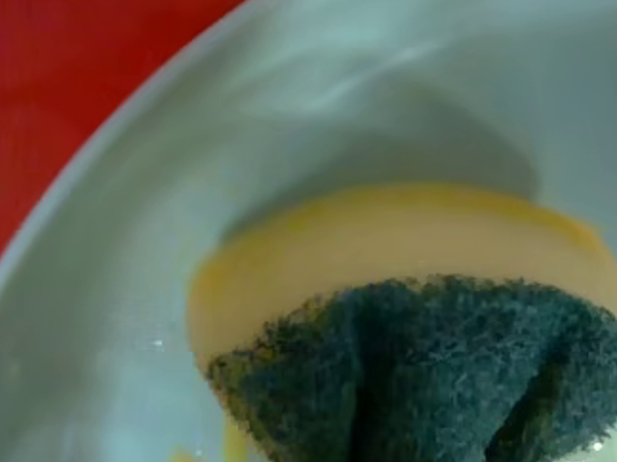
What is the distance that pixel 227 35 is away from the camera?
0.265ft

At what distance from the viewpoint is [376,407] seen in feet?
0.240

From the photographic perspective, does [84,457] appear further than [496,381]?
Yes

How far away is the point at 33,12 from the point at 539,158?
70 mm

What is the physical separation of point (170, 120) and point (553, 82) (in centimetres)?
5.4

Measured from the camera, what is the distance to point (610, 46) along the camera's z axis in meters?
0.086

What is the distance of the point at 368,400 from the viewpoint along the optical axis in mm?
74

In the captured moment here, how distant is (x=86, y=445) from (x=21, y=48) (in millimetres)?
55

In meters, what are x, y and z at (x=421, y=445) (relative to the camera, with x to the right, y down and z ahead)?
(0.013, 0.025, 0.070)

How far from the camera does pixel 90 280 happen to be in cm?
8.8

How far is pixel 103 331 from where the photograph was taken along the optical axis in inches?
3.54

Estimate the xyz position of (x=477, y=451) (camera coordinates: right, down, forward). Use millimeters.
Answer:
(20, 27, 71)

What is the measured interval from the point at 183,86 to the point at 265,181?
1.6 cm

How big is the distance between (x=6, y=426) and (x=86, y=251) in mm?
27

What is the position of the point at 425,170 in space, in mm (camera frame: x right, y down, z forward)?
(17, -9, 91)

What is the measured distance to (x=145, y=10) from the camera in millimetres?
82

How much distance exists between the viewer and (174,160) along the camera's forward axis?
85mm

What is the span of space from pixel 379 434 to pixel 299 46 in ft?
0.164

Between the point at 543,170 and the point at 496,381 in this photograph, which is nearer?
the point at 496,381

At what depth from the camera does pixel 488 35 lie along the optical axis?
0.085 m
